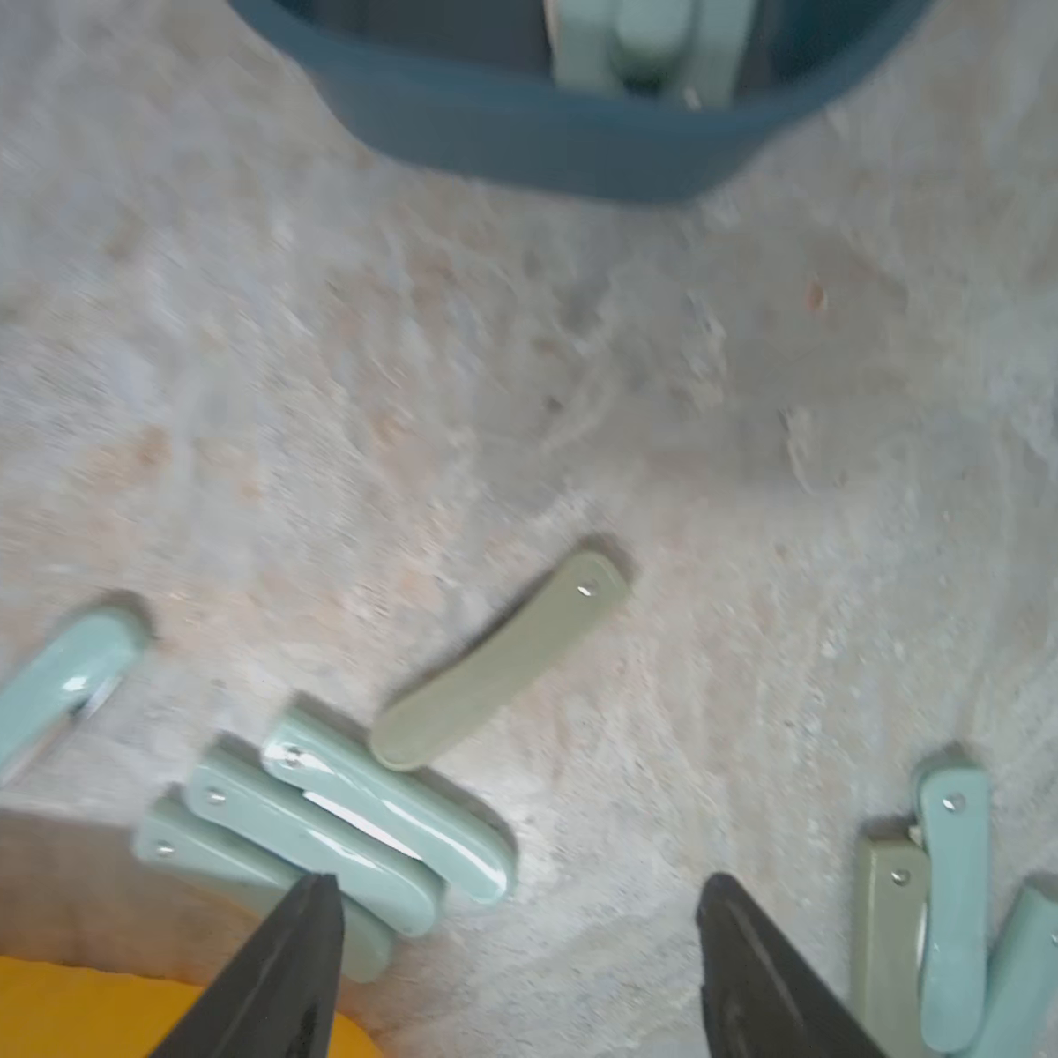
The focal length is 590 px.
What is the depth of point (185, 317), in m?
0.204
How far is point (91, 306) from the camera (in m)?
0.204
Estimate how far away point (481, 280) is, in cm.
19.9
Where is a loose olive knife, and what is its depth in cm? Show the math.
Position in the image: (502, 665)
Endpoints: (380, 761), (615, 566)
Apparent size = √((615 - 380)² + (761 - 566)²) = 305 px
Real size ≈ 10.6 cm
Distance = focal length · real size / apparent size = 590 · 10.6 / 305 = 20.5 cm
